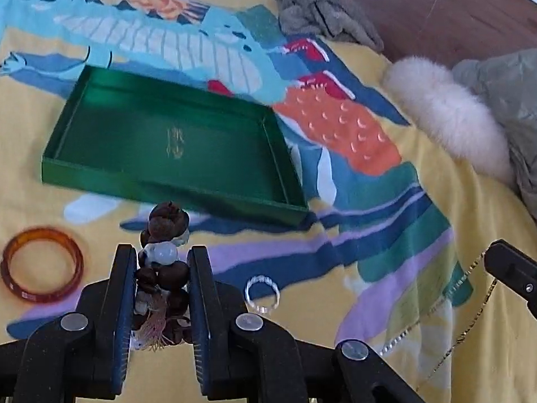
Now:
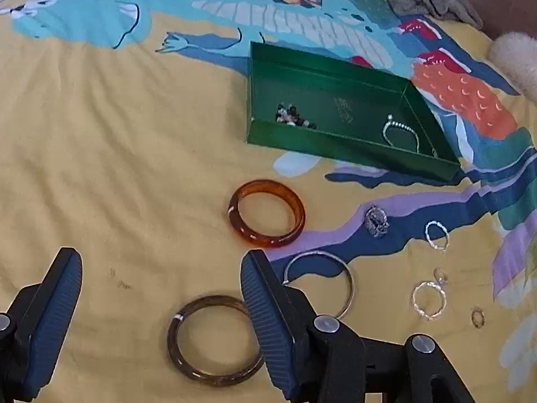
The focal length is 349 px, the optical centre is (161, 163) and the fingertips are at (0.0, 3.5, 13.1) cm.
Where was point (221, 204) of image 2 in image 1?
out of view
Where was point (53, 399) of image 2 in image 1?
out of view
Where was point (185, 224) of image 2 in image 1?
out of view
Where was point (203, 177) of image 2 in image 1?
out of view
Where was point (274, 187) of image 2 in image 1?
[56, 236]
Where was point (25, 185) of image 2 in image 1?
out of view
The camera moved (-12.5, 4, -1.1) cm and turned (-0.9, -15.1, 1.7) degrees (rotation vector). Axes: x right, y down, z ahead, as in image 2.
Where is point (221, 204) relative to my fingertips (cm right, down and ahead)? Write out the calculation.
Match in image 1: out of view, so can't triangulate
Depth ≈ 32.5 cm
Right of the camera = (x − centre x) × depth ÷ focal length = (221 − 161) × 32.5 ÷ 349 = 5.6 cm
Down from the camera = (y − centre y) × depth ÷ focal length = (204 − 163) × 32.5 ÷ 349 = 3.8 cm
From the fingertips = (right, down, depth) − fingertips = (5.6, 3.8, 32.5) − (0.0, 3.5, 13.1) = (5.6, 0.3, 19.4) cm
Would the fingertips close on that exact spot? no
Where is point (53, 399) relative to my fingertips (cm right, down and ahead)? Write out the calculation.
Match in image 1: out of view, so can't triangulate
Depth ≈ 18.8 cm
Right of the camera ≈ -7.2 cm
Down from the camera ≈ 15.9 cm
From the fingertips = (right, down, depth) − fingertips = (-7.2, 15.9, 18.8) − (0.0, 3.5, 13.1) = (-7.2, 12.4, 5.7) cm
Would the fingertips close on that exact spot? no
